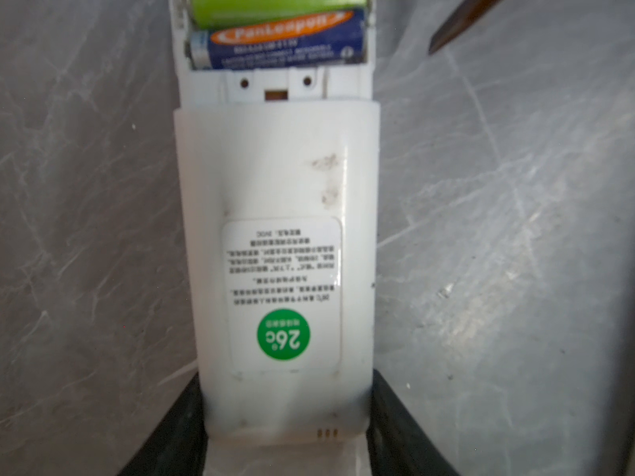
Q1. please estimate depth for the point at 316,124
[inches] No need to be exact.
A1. around 3 in

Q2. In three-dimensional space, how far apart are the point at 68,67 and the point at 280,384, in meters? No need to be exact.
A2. around 0.13 m

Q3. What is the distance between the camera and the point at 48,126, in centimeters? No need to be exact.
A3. around 10 cm

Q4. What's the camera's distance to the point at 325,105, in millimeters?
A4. around 66 mm

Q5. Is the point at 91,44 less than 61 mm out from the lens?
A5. no

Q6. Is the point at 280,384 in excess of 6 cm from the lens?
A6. yes

